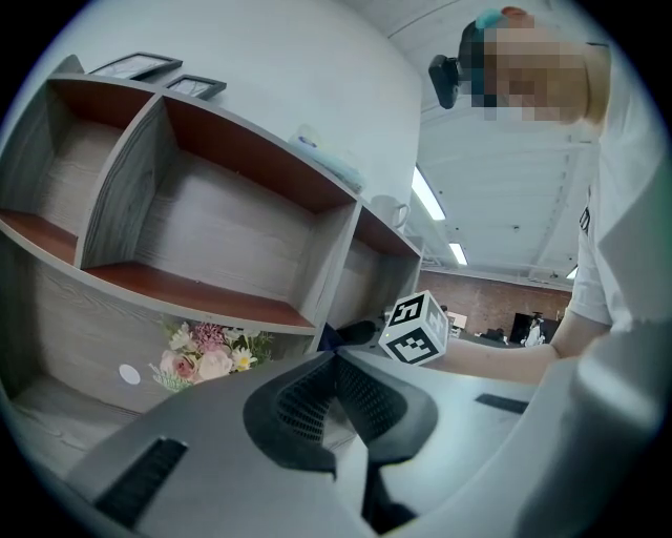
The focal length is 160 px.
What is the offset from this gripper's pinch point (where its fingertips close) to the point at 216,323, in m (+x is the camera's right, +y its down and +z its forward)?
(-0.136, 0.004, 0.034)

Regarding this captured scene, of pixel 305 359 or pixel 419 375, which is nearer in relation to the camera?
pixel 419 375

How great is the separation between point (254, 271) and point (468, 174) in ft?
8.285

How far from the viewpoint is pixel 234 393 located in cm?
5.2

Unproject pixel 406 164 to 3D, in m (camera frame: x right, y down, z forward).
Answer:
(0.294, -0.438, 0.549)

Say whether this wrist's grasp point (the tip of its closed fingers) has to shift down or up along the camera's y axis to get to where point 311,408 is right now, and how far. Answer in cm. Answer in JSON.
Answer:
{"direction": "down", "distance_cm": 2.8}

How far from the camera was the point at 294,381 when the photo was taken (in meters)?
0.068

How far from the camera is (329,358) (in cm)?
9.6

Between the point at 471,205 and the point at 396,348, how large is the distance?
2897 mm

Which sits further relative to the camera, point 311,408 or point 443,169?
point 443,169

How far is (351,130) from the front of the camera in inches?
14.58

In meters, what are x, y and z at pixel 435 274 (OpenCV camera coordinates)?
(3.023, 0.123, 4.341)

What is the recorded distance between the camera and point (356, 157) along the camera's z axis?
0.234m

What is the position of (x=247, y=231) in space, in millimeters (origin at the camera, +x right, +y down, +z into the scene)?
(-163, -73, 268)

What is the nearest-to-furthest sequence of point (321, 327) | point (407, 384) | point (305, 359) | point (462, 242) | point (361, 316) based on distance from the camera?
point (407, 384)
point (305, 359)
point (321, 327)
point (361, 316)
point (462, 242)

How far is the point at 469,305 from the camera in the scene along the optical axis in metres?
3.376

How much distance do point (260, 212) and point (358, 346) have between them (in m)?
0.301

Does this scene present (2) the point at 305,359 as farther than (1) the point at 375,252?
No

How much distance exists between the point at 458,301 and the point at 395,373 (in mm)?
4902

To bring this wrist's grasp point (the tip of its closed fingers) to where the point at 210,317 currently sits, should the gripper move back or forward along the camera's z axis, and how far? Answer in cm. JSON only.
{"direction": "forward", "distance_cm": 3.1}

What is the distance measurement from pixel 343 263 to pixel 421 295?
0.125 meters

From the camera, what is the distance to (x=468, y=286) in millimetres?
3525

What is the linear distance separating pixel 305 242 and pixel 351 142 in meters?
0.323

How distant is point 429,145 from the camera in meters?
1.389

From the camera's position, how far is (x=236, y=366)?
17.3 cm

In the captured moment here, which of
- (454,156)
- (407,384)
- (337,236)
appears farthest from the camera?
(454,156)

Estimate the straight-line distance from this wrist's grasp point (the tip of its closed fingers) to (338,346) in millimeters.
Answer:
187
